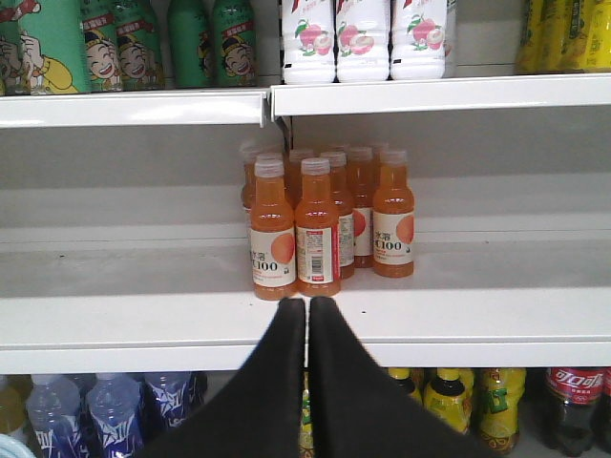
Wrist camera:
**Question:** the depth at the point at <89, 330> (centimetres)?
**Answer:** The point at <89, 330> sits about 61.5 centimetres away.

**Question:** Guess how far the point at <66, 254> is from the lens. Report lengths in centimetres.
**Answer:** About 87.9 centimetres.

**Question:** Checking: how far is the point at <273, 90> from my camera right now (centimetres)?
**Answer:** The camera is 47.5 centimetres from the point at <273, 90>.

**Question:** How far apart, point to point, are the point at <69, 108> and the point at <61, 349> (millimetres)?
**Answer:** About 291 millimetres apart.

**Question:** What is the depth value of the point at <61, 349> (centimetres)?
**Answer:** Depth: 57.6 centimetres.

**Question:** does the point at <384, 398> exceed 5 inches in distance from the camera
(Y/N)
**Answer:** N

